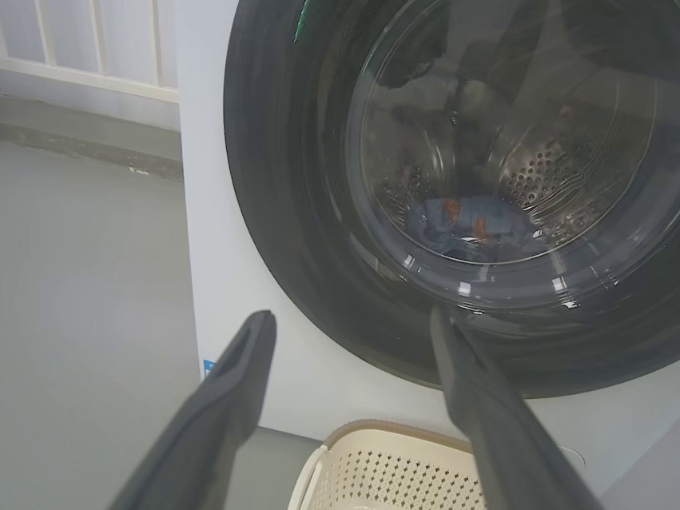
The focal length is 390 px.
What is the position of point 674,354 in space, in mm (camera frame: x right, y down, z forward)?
(316, 94, 334)

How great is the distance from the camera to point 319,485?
0.427m

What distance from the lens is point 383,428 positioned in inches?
18.19

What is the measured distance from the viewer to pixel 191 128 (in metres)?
0.363

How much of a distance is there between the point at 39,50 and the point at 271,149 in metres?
1.395

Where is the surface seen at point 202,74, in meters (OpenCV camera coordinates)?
(-0.113, -0.150, 0.337)

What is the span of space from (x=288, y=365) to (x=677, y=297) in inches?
16.39

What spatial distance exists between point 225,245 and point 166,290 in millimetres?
527

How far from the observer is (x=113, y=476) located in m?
0.497

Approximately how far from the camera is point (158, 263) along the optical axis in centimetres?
95.4

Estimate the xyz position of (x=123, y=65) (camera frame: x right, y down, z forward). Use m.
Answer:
(-0.658, -0.576, 1.240)

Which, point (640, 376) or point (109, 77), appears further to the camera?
point (109, 77)

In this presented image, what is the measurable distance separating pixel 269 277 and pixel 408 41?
26.1 cm

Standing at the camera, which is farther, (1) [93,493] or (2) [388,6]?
(1) [93,493]

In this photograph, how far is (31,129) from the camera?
133.9 centimetres

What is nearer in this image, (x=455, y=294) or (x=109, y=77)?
(x=455, y=294)

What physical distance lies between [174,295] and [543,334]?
739 mm

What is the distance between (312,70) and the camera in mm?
309

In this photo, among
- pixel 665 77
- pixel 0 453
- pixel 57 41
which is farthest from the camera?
pixel 57 41

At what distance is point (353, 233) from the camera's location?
38.1 centimetres

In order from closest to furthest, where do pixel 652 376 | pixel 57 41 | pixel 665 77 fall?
pixel 665 77 < pixel 652 376 < pixel 57 41

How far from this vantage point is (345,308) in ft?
1.278

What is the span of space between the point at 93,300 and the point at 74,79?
872mm
